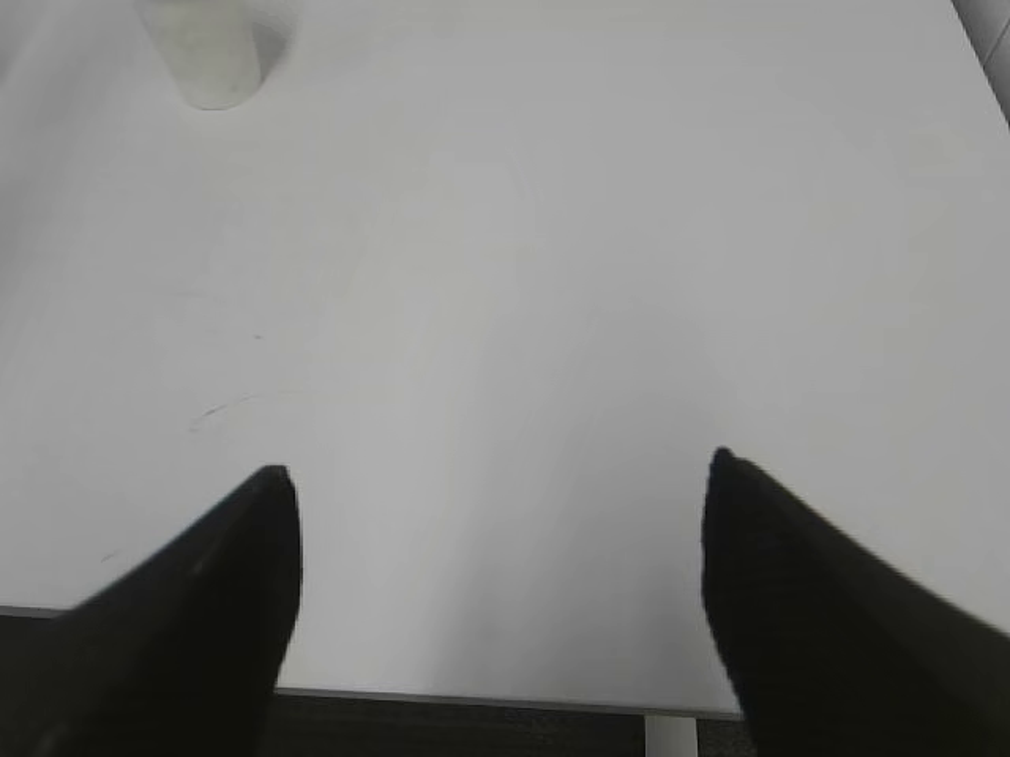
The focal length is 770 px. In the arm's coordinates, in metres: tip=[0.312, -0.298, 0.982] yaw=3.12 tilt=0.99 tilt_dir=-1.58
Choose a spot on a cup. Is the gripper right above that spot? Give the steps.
Cup: pixel (207, 54)
Where the gripper would land: (498, 710)
Offset right in the image ≈ -0.167 m
Offset up in the image ≈ 0.349 m
Image right, in the arm's axes = (cos(yaw), sin(yaw)) = (cos(3.12), sin(3.12)) = (-1.000, 0.022)
Image up, in the arm's axes = (-sin(yaw), cos(yaw)) = (-0.022, -1.000)
Move = offset right × image right + offset up × image up = -0.167 × (-1.000, 0.022) + 0.349 × (-0.022, -1.000) = (0.159, -0.353) m
Goal = tip + move = (0.312, -0.298) + (0.159, -0.353) = (0.471, -0.651) m
Distance to move = √(0.159² + (-0.353)²) = 0.387 m
Lined up (within 0.02 m)? 0.387 ≥ 0.02, so no
